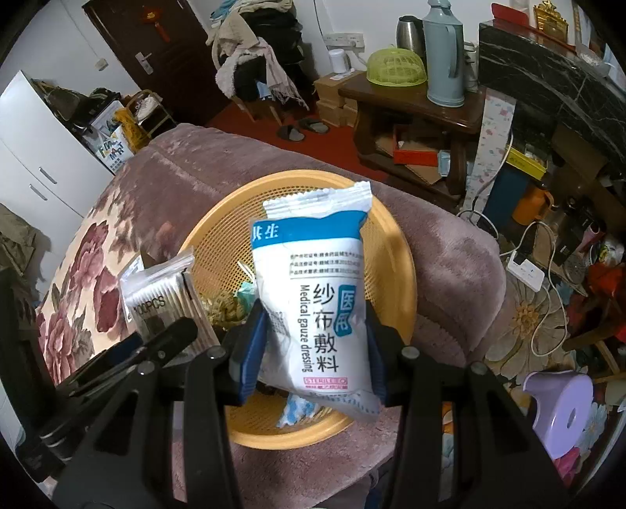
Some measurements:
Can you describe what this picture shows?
A black gripper is holding a white and blue package over a yellow basket in a cluttered room with a dark door, a white cabinet and a wooden table.
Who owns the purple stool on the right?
Can't tell from the photo.
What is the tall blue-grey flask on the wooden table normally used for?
Keeping drinks or water hot.
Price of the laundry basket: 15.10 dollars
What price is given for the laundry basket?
The laundry basket is priced at 15.10 dollars.
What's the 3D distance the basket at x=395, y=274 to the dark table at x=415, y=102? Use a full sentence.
Going straight from the basket at x=395, y=274 to the dark table at x=415, y=102 covers 72.3 cm.
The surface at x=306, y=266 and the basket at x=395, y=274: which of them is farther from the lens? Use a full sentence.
When the surface at x=306, y=266 and the basket at x=395, y=274 are compared by camera distance, the farther is the basket at x=395, y=274.
